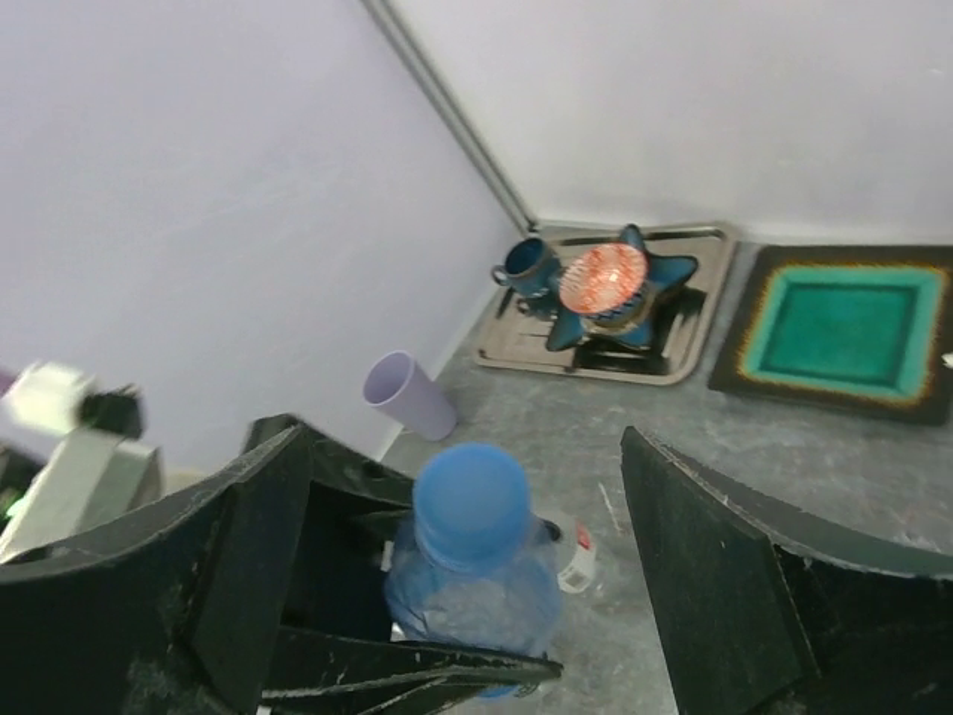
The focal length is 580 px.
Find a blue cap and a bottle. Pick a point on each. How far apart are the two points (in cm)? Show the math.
Blue cap: pixel (471, 490), depth ≈ 16.4 cm
Bottle: pixel (471, 580), depth ≈ 18.1 cm
Offset in the image plane ≈ 3.2 cm
Depth offset = 18.1 - 16.4 = 1.7 cm
Distance = sqrt(offset in the image plane^2 + depth offset^2) = sqrt(3.2^2 + 1.7^2) = 3.6 cm
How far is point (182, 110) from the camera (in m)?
0.677
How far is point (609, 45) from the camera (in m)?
0.658
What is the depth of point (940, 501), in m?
0.482
